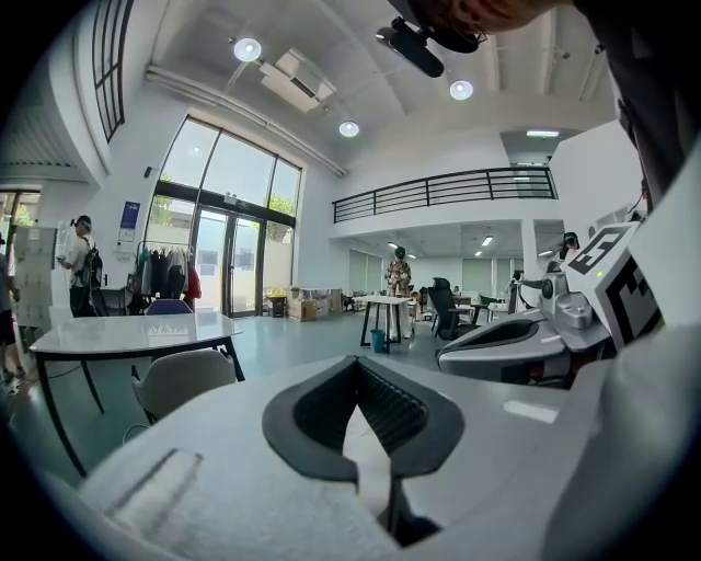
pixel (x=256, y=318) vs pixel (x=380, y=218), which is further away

pixel (x=380, y=218)

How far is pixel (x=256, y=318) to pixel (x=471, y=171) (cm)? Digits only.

592

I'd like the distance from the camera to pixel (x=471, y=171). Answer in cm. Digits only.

286

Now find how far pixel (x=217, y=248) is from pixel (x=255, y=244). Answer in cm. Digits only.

89

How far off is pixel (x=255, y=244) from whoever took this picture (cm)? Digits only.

358

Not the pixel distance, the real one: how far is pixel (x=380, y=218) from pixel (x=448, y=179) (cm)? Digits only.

193

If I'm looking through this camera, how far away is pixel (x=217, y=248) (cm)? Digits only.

288

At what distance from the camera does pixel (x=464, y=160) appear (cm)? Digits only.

298

